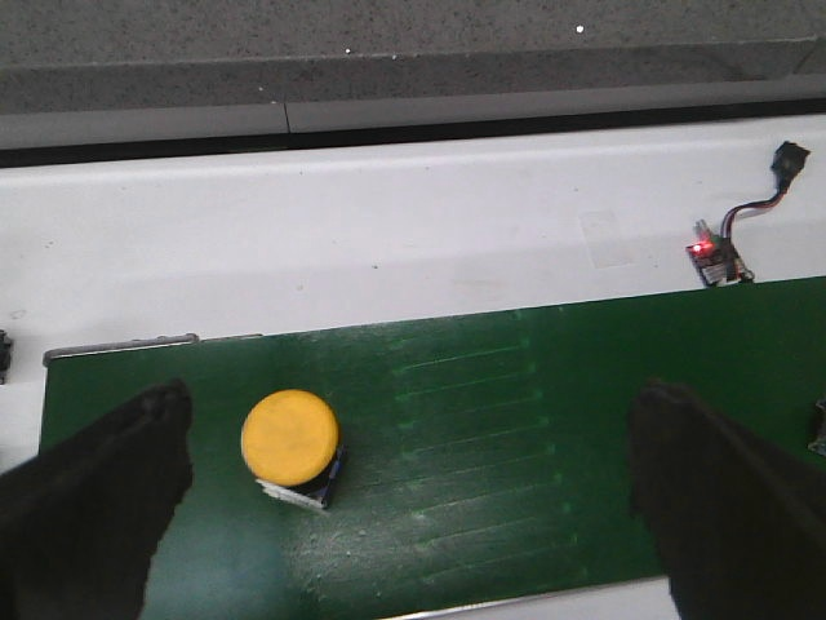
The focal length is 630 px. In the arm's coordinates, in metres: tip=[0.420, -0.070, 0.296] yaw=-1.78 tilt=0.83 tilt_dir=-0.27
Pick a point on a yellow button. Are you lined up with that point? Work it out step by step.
Yellow button: at (291, 429)
Going straight down, the gripper lands at: (368, 552)
Gap right in the picture ≈ -0.036 m
Gap up in the picture ≈ 0.039 m
Picture right, in the arm's axes = (cos(yaw), sin(yaw)) = (cos(-1.78), sin(-1.78)) = (-0.208, -0.978)
Picture up, in the arm's axes = (-sin(yaw), cos(yaw)) = (0.978, -0.208)
Move = gap right × picture right + gap up × picture up = -0.036 × (-0.208, -0.978) + 0.039 × (0.978, -0.208) = (0.046, 0.027) m
Target = tip + move = (0.420, -0.070) + (0.046, 0.027) = (0.466, -0.043) m
Length of the move = √(0.046² + 0.027²) = 0.053 m
Lined up (within 0.02 m)? 0.053 ≥ 0.02, so no
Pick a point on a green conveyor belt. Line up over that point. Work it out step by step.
Green conveyor belt: at (483, 490)
Going straight down, the gripper lands at: (368, 552)
Gap right in the picture ≈ 0.056 m
Gap up in the picture ≈ 0.030 m
Picture right, in the arm's axes = (cos(yaw), sin(yaw)) = (cos(-1.78), sin(-1.78)) = (-0.208, -0.978)
Picture up, in the arm's axes = (-sin(yaw), cos(yaw)) = (0.978, -0.208)
Move = gap right × picture right + gap up × picture up = 0.056 × (-0.208, -0.978) + 0.030 × (0.978, -0.208) = (0.018, -0.061) m
Target = tip + move = (0.420, -0.070) + (0.018, -0.061) = (0.438, -0.131) m
Length of the move = √(0.018² + (-0.061)²) = 0.064 m
Lined up to begin with (within 0.02 m)? 0.064 ≥ 0.02, so no
